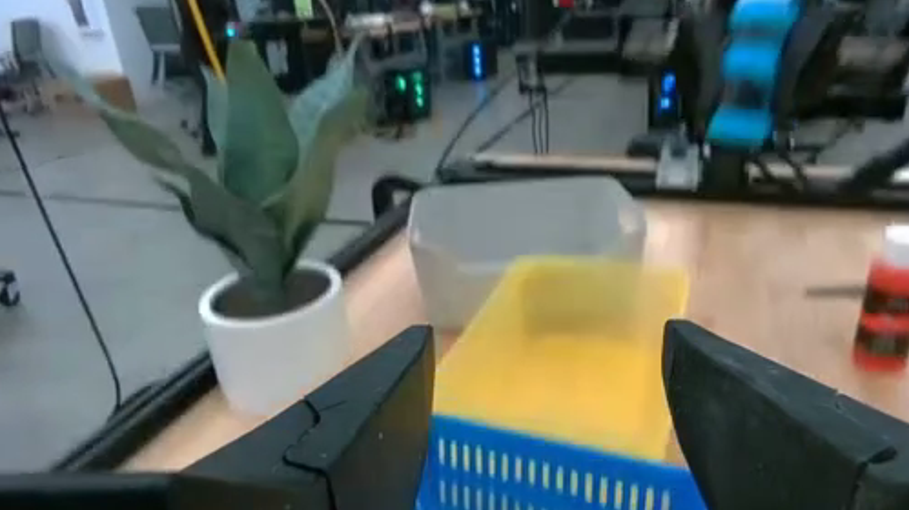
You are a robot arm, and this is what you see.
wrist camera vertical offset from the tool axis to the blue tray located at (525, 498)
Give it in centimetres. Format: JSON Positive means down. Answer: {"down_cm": 16.0}
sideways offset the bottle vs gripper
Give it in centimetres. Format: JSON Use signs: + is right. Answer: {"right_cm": 24.9}
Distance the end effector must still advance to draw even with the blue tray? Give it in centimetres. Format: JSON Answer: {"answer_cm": 12.9}
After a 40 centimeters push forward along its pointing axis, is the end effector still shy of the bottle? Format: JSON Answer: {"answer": false}
